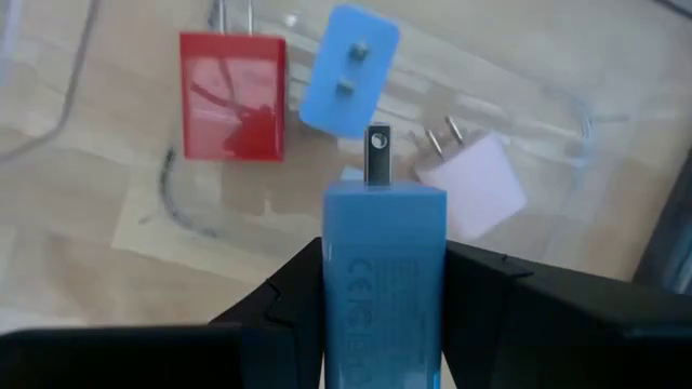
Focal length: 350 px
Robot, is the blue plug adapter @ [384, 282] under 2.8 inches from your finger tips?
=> Yes.
